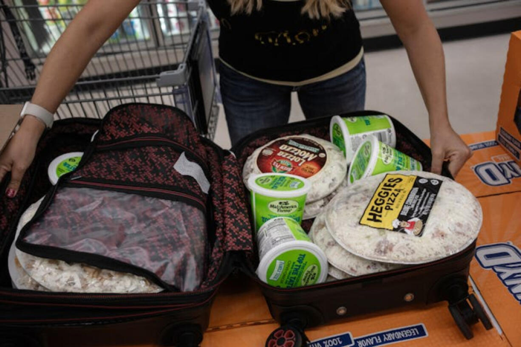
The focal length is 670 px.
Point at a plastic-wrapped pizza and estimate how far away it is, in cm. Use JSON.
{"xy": [404, 218], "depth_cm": 124.3}
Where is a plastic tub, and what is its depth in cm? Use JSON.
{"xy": [378, 160], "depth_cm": 137.8}
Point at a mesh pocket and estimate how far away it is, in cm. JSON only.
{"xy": [123, 235], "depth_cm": 122.7}
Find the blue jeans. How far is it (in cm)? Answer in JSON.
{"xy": [278, 99], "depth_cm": 185.7}
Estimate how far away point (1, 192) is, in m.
1.334
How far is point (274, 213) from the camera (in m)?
1.318
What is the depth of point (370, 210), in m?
1.275
